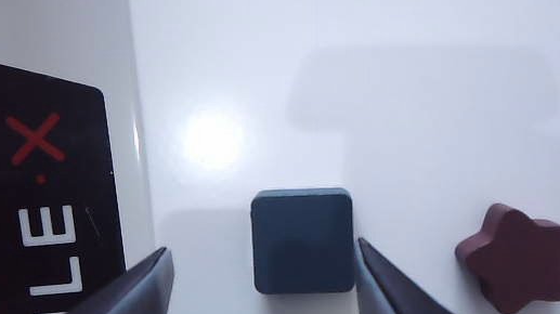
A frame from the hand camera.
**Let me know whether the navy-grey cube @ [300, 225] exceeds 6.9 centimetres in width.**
No

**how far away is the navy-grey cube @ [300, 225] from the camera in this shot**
15.3 centimetres

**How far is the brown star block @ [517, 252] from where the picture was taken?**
15.0 centimetres

